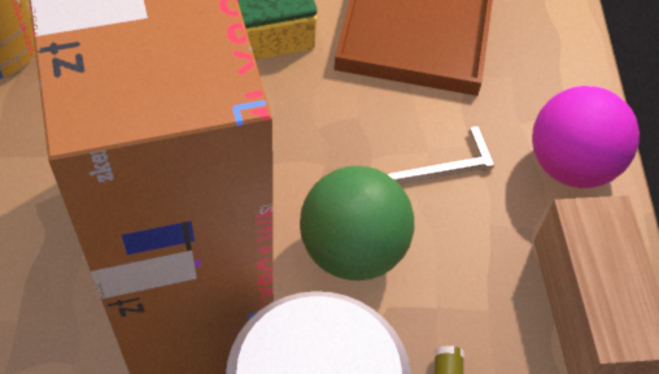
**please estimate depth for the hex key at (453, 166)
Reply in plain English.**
Somewhere near 499 mm.

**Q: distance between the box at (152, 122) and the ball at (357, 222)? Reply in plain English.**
195 mm or so.

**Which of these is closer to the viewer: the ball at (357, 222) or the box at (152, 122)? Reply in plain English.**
The box is closer to the camera.

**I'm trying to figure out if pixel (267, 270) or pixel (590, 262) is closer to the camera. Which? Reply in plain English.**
The nearer one is pixel (267, 270).

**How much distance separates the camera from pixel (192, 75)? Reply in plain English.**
It's 246 mm away.

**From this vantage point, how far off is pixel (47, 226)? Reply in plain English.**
Looks like 471 mm.

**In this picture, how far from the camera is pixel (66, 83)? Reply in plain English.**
Looks like 242 mm.

